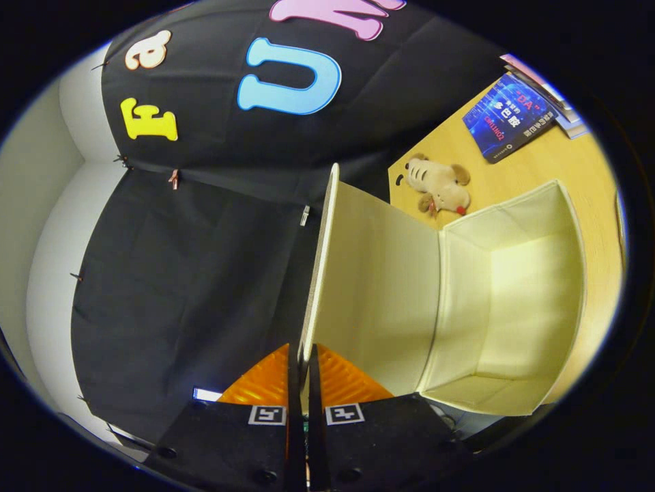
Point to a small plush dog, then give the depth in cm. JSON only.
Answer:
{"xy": [440, 184], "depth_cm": 46.1}

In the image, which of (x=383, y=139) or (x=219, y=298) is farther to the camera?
(x=219, y=298)

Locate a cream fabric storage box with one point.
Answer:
(510, 307)

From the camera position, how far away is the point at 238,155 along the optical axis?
32.62 inches

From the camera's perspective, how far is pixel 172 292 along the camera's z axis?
737 millimetres

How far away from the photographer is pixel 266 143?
0.77 m

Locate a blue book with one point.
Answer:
(507,118)

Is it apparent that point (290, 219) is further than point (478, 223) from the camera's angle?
Yes

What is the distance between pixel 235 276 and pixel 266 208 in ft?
1.28

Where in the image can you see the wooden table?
(550,163)

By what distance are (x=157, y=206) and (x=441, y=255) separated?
1106 mm

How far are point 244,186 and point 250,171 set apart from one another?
0.09 metres

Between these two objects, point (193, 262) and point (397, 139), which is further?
point (193, 262)

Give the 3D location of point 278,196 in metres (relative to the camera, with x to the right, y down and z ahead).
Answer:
(-0.230, -0.272, 1.022)

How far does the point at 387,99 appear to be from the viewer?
53.2 cm

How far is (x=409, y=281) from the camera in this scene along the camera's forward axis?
0.768ft

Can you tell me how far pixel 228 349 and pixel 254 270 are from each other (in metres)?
0.40

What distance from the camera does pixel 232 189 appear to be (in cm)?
97.4

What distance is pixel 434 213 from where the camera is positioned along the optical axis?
20.84 inches

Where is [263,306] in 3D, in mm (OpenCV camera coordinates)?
(-260, 286, 867)

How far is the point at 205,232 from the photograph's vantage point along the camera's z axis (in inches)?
34.33
